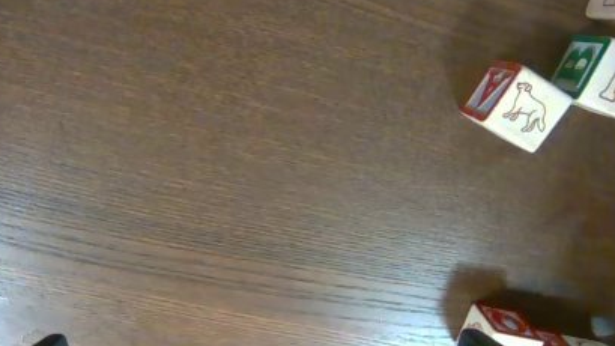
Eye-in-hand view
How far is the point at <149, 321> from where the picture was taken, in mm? 277
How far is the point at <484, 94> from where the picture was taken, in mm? 243
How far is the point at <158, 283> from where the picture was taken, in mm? 271
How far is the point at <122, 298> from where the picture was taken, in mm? 271
